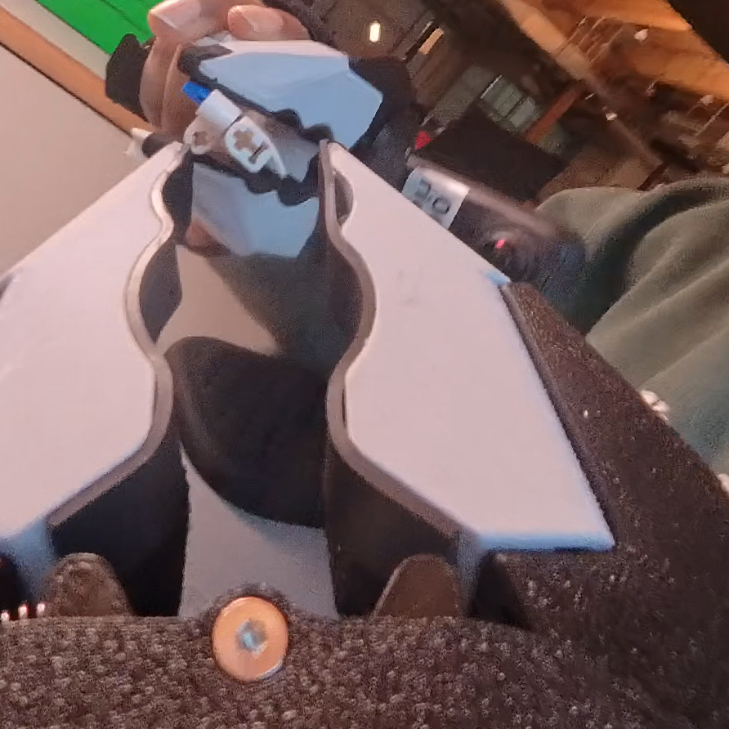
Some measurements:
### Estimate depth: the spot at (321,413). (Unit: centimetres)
46.1

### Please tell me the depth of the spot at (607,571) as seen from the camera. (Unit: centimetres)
7.1

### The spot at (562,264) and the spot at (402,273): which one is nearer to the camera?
spot at (402,273)

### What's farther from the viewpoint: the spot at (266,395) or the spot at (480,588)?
spot at (266,395)

